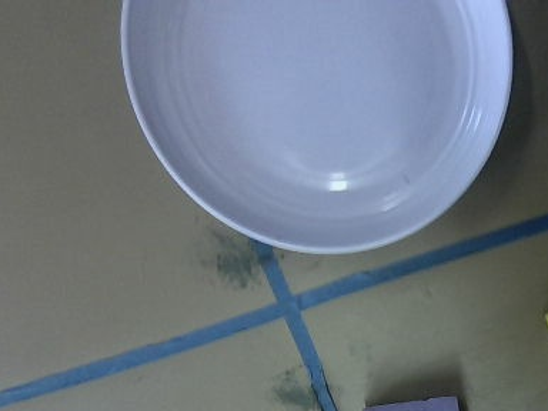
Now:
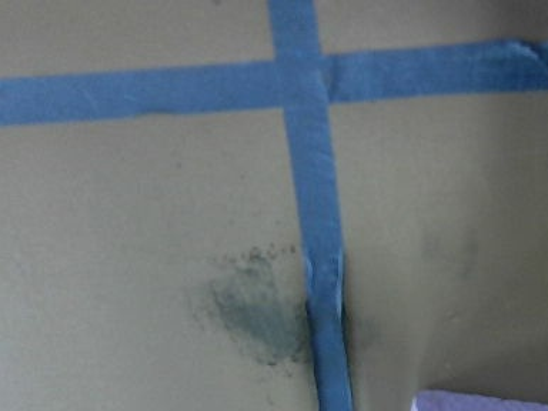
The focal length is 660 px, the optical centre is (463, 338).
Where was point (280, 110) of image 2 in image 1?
[283, 318]
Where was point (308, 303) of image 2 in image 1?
[313, 385]
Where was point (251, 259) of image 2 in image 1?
[286, 374]
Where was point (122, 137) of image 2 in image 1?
[229, 343]
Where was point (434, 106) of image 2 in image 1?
[338, 301]
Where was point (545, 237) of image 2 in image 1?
[395, 335]
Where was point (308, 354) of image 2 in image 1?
[318, 405]
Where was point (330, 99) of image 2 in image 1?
[300, 309]
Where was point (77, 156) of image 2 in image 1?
[215, 353]
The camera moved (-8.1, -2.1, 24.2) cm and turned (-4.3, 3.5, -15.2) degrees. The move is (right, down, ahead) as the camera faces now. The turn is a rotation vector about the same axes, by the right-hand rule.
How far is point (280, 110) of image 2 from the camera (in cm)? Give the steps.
Match in image 1: (283, 318)
Lens distortion: small
Corrected for the turn = (283, 318) rotated by (4.3, -3.5, 15.2) degrees = (256, 215)
Disparity in y = 215 - 110 = 105 px
Pixels from centre = 215 - 338 = -123 px
Depth = (focal length × move down - pixels from centre × move ahead) / disparity = (660 × (-2.1) - (-123) × 24.2) / 105 = (-1386 - (-2976.6)) / 105 = 1590.6 / 105 = 15.1 cm
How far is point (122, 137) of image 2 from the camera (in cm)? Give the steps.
Match in image 1: (229, 343)
Lens distortion: small
Corrected for the turn = (229, 343) rotated by (4.3, -3.5, 15.2) degrees = (195, 225)
Disparity in y = 225 - 137 = 88 px
Pixels from centre = 225 - 338 = -113 px
Depth = (focal length × move down - pixels from centre × move ahead) / disparity = (660 × (-2.1) - (-113) × 24.2) / 88 = (-1386 - (-2734.6)) / 88 = 1348.6 / 88 = 15.3 cm
